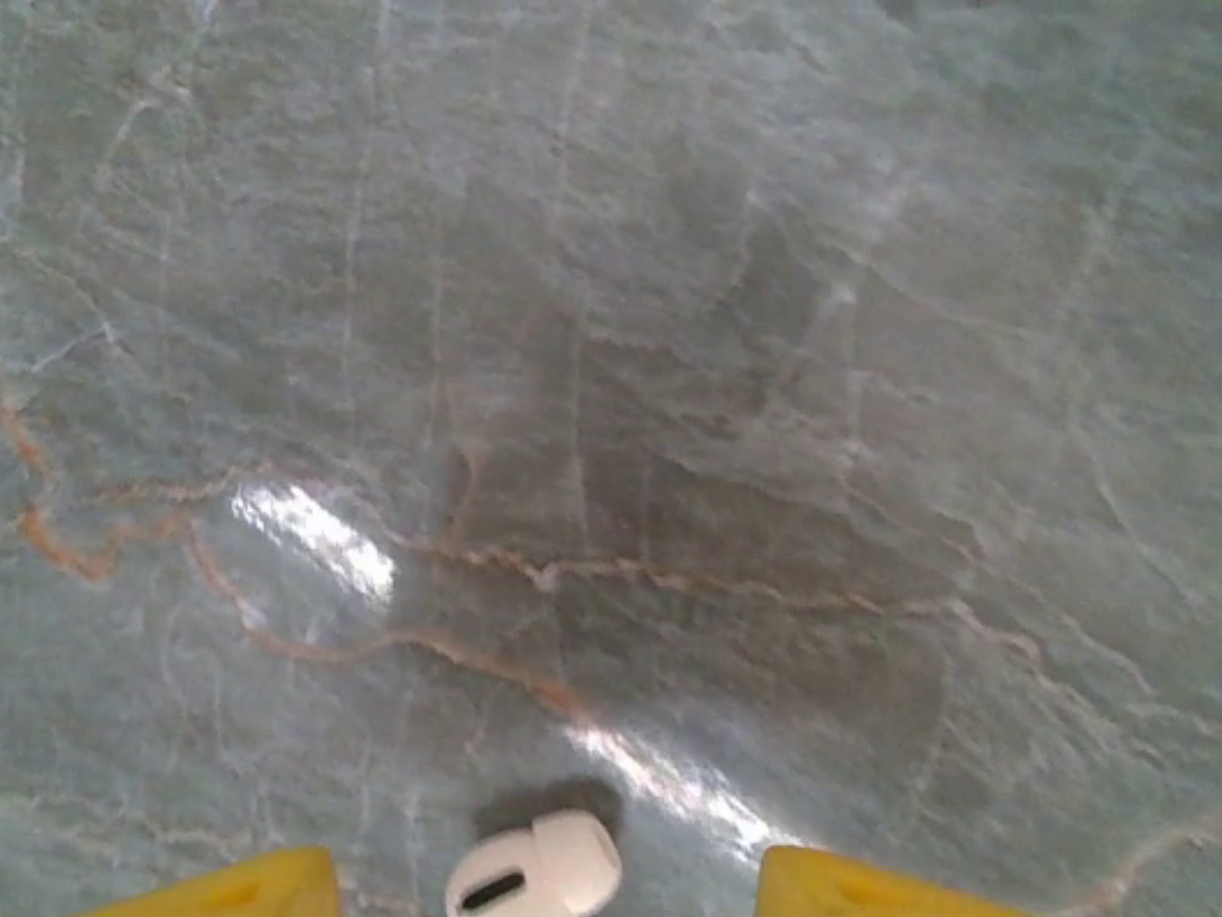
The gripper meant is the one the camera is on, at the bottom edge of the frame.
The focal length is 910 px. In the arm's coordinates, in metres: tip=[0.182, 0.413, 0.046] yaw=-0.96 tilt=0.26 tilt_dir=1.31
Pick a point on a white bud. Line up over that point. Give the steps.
White bud: pixel (538, 890)
Spot straight below the gripper: (582, 764)
Offset right in the picture ≈ -0.004 m
Offset up in the picture ≈ -0.013 m
Picture right, in the arm's axes = (cos(yaw), sin(yaw)) = (cos(-0.96), sin(-0.96)) = (0.574, -0.819)
Picture up, in the arm's axes = (-sin(yaw), cos(yaw)) = (0.819, 0.574)
Move = offset right * picture right + offset up * picture up = -0.004 * (0.574, -0.819) + (-0.013) * (0.819, 0.574) = (-0.013, -0.004) m
Goal = tip + move = (0.182, 0.413) + (-0.013, -0.004) = (0.169, 0.409) m
Length of the move = sqrt((-0.013)^2 + (-0.004)^2) = 0.014 m
Lined up to begin with (within 0.02 m)? 0.014 < 0.02, so yes
